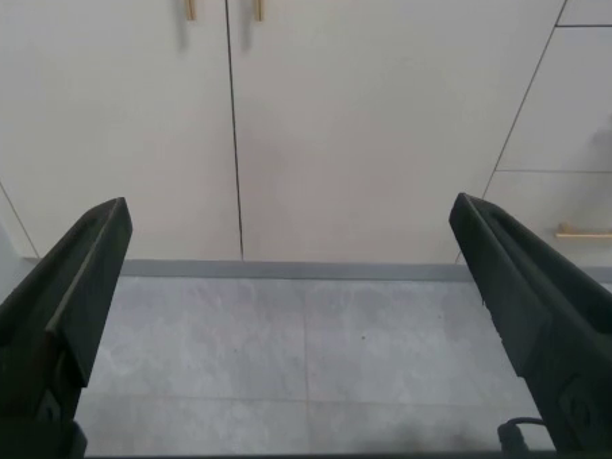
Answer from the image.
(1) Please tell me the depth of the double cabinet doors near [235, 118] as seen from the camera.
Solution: 64.0 centimetres
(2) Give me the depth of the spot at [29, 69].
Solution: 56.1 centimetres
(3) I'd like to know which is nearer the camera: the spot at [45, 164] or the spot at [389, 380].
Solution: the spot at [45, 164]
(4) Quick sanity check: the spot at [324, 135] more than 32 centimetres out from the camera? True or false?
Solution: true
